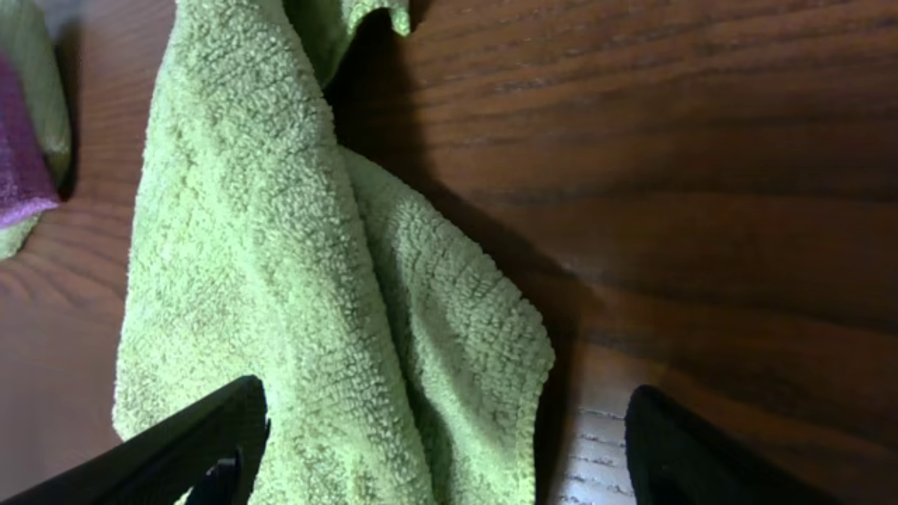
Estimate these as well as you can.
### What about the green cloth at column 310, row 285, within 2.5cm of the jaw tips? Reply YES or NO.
NO.

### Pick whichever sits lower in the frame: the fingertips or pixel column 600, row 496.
Pixel column 600, row 496 is lower in the frame.

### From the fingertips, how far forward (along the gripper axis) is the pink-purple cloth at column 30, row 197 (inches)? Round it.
The pink-purple cloth at column 30, row 197 is 8in ahead.

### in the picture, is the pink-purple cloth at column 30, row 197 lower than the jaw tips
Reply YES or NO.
NO.

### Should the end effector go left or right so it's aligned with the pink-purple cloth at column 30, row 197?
Pretty sure it's left.

